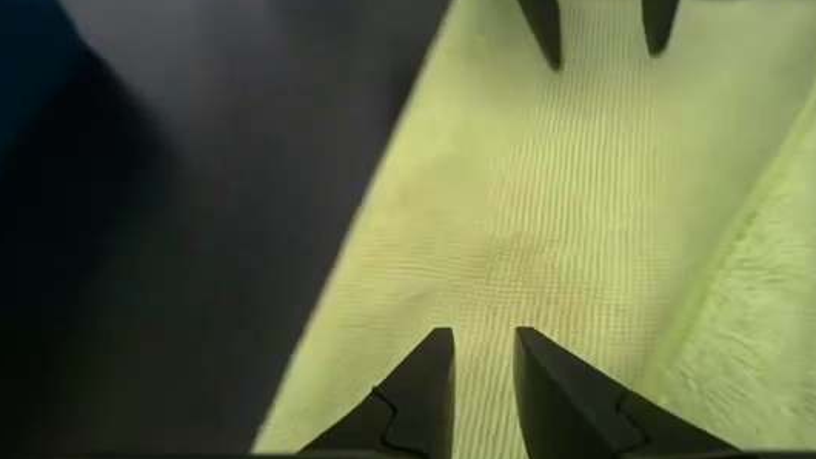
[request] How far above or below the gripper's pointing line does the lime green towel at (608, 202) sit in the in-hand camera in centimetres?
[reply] 1.9 cm up.
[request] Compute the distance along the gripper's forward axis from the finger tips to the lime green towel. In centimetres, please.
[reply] About 6.8 cm.
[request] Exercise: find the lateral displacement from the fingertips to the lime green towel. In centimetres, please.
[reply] 4.6 cm to the right.
